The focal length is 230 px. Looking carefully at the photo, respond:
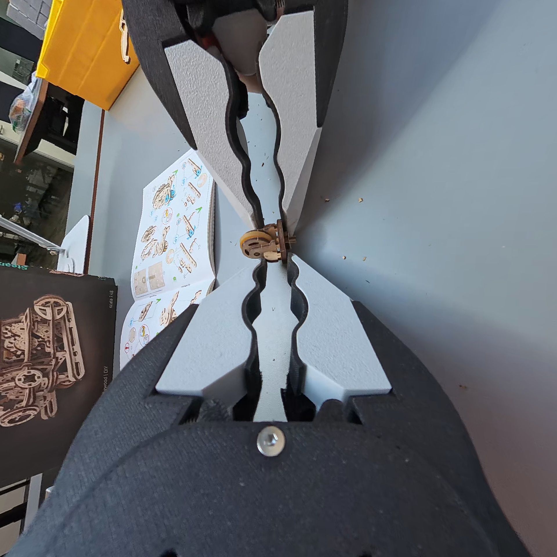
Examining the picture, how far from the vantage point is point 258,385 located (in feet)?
0.509

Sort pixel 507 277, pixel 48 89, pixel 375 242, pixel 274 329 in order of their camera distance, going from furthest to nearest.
pixel 48 89
pixel 274 329
pixel 375 242
pixel 507 277

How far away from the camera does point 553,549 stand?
0.077m

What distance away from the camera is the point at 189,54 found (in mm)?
105

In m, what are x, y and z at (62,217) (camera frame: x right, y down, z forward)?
(-3.622, -1.029, 3.919)

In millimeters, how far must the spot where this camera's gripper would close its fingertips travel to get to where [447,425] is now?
116

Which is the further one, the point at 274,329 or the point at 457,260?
the point at 274,329

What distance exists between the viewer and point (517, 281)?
0.302 ft

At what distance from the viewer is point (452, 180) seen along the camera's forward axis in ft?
0.361

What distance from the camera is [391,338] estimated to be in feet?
0.259

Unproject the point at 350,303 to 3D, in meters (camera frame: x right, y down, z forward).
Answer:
(0.029, 0.010, 0.095)

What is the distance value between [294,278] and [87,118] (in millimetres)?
789

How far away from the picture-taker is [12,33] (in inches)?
95.24

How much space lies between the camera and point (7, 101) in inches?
81.58

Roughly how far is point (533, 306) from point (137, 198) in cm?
39.2

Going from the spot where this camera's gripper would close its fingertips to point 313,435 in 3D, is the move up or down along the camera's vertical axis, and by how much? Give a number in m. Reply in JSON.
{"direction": "down", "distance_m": 0.049}

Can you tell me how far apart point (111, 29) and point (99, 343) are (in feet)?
1.521

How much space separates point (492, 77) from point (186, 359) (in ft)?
0.579

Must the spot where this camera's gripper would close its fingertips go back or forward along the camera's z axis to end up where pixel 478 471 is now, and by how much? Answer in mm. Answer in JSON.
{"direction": "back", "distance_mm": 104}

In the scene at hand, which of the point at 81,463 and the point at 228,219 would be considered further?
the point at 228,219

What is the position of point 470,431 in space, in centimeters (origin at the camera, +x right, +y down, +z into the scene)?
(7.6, 6.1, 9.3)

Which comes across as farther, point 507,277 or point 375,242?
point 375,242

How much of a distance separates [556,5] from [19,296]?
1.384ft

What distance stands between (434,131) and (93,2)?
1.646 ft

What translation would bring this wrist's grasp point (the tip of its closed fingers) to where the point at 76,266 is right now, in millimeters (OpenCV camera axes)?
(-366, -8, 272)

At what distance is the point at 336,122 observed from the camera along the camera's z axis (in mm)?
153

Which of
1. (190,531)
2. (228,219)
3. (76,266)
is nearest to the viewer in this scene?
(190,531)
